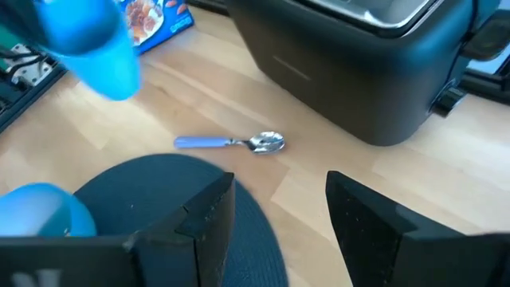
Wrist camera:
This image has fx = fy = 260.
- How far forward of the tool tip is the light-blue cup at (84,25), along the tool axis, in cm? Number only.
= 16.5
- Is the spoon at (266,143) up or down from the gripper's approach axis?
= down
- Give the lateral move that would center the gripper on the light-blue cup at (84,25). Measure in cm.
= 16.9 left
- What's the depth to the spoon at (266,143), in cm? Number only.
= 34.4
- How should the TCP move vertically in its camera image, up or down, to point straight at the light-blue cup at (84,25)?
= up
